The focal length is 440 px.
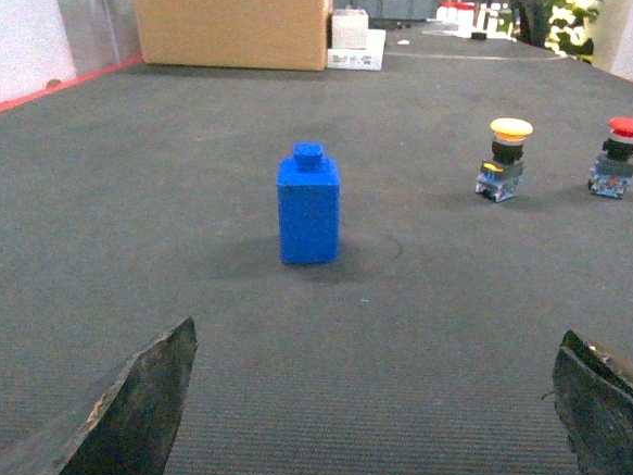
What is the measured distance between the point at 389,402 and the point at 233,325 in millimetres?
116

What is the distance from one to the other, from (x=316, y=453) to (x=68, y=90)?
3.053ft

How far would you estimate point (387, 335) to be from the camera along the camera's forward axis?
0.291 m

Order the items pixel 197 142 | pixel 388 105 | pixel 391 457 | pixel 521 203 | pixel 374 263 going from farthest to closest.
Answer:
pixel 388 105, pixel 197 142, pixel 521 203, pixel 374 263, pixel 391 457

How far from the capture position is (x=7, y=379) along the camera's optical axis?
0.267m

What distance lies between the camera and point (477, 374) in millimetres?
262

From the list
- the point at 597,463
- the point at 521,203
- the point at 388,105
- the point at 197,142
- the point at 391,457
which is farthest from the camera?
the point at 388,105

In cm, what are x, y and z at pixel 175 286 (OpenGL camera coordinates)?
(-10.6, -3.7, -33.7)

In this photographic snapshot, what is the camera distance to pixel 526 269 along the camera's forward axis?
35.5cm

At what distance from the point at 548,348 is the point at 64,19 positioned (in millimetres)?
1147

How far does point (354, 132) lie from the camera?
67.8cm

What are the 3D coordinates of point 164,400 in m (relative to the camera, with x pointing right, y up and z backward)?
(-0.030, -0.032, -0.087)

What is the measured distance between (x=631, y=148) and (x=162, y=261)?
473 millimetres

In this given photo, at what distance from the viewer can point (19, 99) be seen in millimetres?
861

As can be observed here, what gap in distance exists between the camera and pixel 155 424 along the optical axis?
0.083m

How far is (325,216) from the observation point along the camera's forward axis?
33.9 cm

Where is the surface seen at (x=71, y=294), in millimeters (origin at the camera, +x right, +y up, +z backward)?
(-181, -42, -332)

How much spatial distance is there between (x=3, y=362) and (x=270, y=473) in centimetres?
18.4

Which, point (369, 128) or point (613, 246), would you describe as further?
point (369, 128)

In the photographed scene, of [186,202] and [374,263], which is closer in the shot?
[374,263]

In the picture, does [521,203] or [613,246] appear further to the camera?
[521,203]

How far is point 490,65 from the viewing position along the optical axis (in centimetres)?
125.5

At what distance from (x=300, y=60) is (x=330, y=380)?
991 mm
